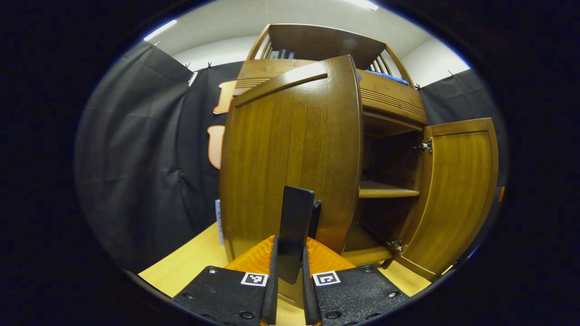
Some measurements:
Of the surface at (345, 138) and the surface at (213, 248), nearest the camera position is the surface at (345, 138).
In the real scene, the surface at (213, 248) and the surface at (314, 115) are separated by sixty-three centimetres, point to point.
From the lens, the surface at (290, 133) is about eighteen centimetres away.
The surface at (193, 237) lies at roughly seventy-six centimetres from the camera.
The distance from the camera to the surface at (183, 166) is eighty centimetres.
